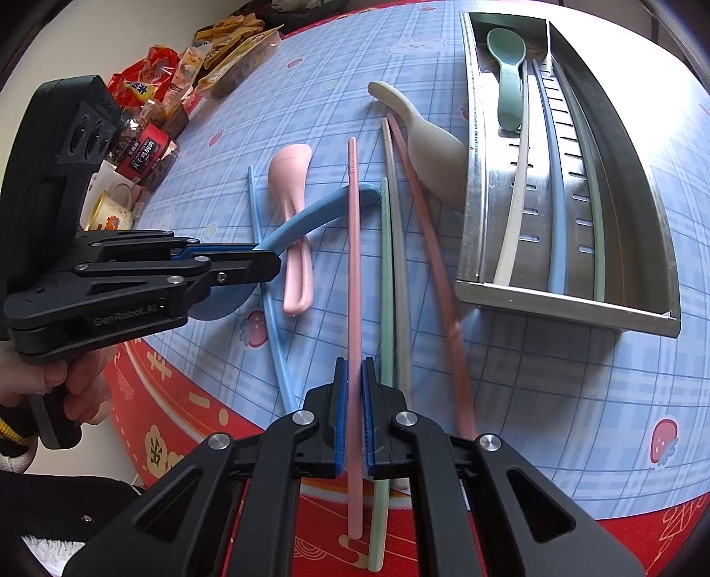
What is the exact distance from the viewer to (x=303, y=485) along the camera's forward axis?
0.125m

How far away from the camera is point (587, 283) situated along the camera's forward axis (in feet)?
0.308

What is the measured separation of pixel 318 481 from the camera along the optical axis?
0.123 metres

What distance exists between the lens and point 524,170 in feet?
0.385

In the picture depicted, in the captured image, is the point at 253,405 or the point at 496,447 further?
the point at 253,405

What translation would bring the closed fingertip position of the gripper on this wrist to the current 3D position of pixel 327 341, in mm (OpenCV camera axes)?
(-15, -12, 14)

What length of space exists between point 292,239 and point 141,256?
3.65 inches

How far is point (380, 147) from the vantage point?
16.6 centimetres

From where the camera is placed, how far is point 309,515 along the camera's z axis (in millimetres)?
118

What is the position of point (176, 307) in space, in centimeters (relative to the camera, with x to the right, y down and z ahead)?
(-6.9, 0.5, 9.0)

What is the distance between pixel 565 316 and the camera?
6.7cm

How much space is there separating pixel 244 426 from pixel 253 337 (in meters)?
0.059

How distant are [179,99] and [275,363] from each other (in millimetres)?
679

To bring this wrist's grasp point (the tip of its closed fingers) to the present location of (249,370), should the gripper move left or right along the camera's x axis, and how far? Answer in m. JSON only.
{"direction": "left", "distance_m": 0.067}

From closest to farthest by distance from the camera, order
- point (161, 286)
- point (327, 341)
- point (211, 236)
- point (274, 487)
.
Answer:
point (274, 487) → point (161, 286) → point (327, 341) → point (211, 236)

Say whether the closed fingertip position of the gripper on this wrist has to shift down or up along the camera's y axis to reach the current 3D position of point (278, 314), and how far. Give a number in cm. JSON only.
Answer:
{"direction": "up", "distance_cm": 2.5}

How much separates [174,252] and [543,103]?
0.860 ft

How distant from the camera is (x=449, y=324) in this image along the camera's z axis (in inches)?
4.62

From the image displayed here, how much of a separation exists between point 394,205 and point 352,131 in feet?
0.281

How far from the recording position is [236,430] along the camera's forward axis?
0.152 metres

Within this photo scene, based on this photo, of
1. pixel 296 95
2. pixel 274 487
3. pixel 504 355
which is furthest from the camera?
pixel 296 95

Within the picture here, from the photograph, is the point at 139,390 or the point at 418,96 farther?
the point at 139,390

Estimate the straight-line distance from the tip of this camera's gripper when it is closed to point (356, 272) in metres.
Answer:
0.048

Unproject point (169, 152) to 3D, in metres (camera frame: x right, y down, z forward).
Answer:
(-0.301, -0.233, 0.324)

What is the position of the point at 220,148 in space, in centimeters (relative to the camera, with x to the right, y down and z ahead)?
(-16.3, -17.9, 26.9)

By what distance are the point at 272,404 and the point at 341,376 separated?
2.68 inches

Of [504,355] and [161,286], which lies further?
[504,355]
